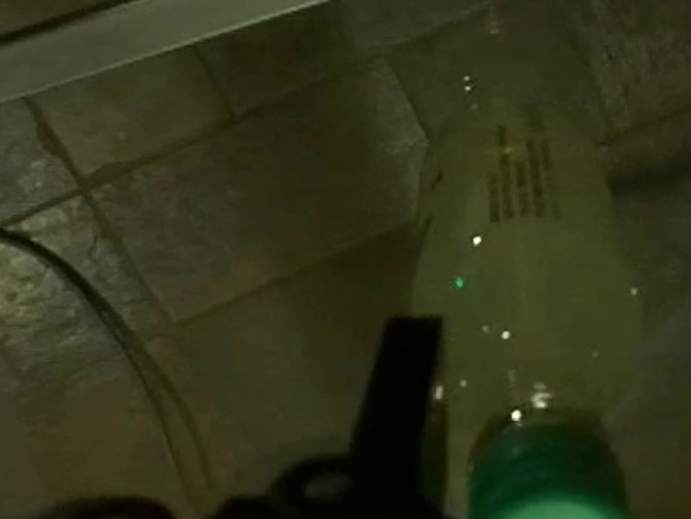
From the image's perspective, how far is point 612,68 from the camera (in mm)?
1079

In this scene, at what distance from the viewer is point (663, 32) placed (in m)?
1.06

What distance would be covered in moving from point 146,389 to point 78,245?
0.16 metres

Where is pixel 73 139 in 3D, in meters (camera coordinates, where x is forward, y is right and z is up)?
(1.159, -0.237, 0.108)

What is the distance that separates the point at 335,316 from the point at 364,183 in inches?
5.57

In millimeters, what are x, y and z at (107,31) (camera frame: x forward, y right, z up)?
(344, -62, 61)

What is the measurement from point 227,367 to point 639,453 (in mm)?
423

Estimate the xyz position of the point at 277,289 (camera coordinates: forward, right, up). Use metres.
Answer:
(1.204, -0.061, -0.028)

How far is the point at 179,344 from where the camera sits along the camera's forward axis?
1240 mm

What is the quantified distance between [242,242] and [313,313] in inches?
3.81

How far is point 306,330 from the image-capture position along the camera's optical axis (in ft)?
4.01

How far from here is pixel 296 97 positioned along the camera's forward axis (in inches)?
44.11

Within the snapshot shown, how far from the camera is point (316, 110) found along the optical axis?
3.690 feet

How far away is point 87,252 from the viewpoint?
1.21 metres

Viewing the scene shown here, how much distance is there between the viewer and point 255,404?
126.4 centimetres

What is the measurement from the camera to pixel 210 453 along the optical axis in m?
1.29

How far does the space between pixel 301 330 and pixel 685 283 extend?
14.67 inches
